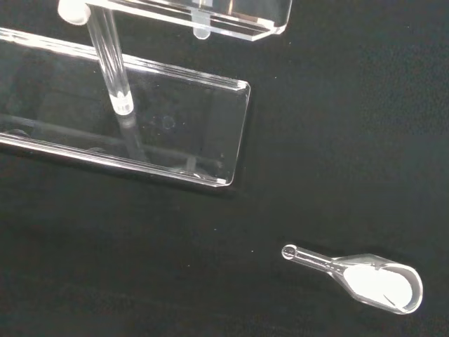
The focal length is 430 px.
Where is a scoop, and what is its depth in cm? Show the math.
Location: (386, 284)
Edges: (282, 251), (422, 296)
Size in the image = sqrt((422 - 282)^2 + (296 - 251)^2) = 147 px
Actual size: about 10.7 cm
Distance = focal length * actual size / size in the image = 430 * 10.7 / 147 = 31.3 cm
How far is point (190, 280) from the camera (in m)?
0.318
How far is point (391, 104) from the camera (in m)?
0.386
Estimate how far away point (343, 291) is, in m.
0.327
